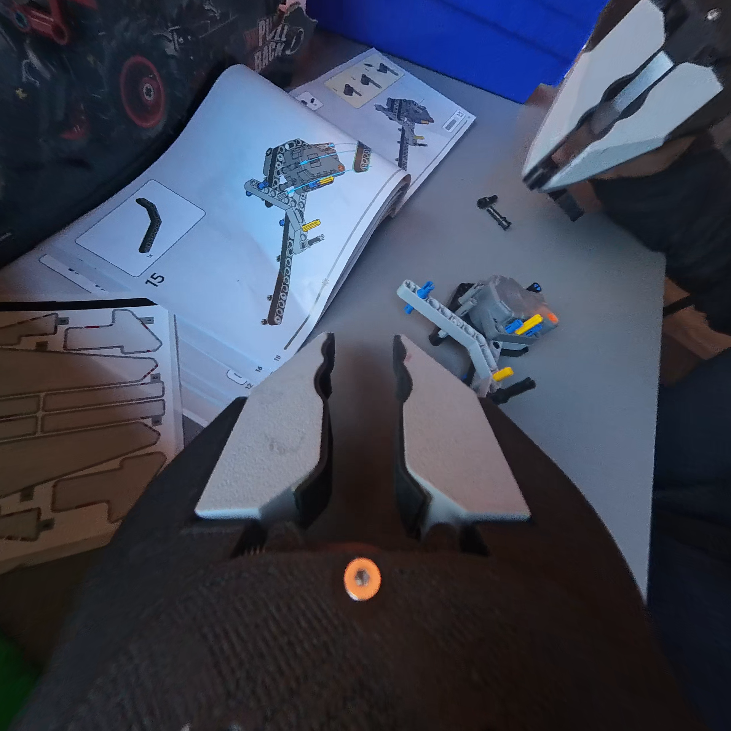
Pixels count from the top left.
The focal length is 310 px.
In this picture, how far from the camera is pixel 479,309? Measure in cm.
18.8
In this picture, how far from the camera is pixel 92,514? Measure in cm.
11.7
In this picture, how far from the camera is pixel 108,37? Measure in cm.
12.7
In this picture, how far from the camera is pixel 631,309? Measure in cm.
27.8
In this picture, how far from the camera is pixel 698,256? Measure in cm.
32.4
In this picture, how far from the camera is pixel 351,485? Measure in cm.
15.0
